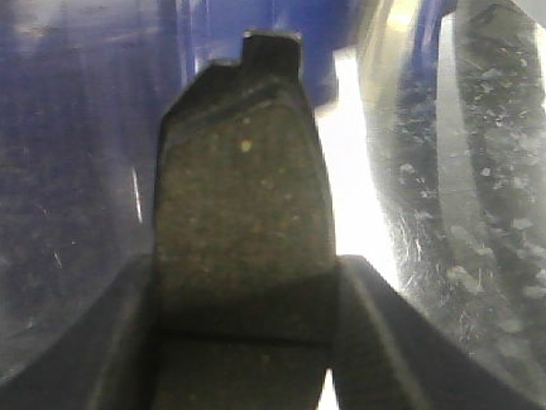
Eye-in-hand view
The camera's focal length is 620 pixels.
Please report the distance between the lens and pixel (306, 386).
Maybe 11.8 centimeters.
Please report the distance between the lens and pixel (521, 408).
Maybe 7.6 centimeters.
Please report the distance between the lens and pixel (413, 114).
Maybe 52.5 centimeters.
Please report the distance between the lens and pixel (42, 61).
Maybe 47.0 centimeters.
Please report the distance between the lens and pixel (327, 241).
Maybe 11.1 centimeters.
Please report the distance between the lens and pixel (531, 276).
Maybe 43.4 centimeters.
